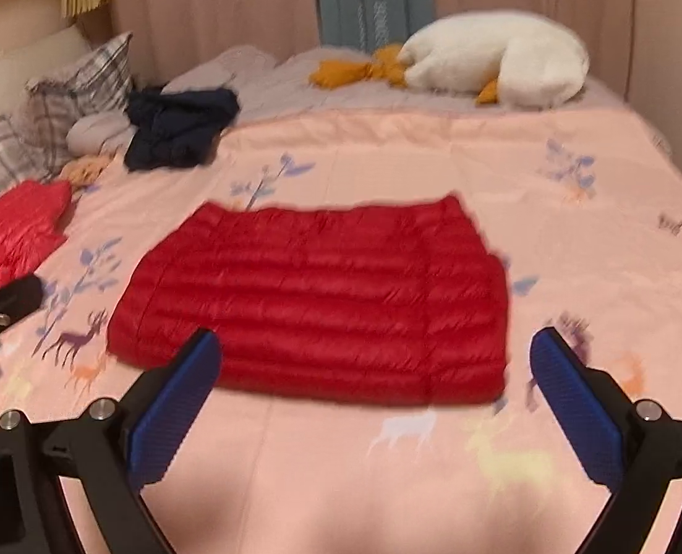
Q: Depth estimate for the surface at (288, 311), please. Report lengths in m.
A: 0.356
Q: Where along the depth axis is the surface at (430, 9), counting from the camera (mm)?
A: 1141
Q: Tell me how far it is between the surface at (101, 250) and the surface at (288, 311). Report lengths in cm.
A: 49.0
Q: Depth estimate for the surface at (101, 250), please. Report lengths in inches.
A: 24.4
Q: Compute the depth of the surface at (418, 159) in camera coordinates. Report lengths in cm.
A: 71.9
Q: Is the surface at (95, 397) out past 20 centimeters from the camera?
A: Yep
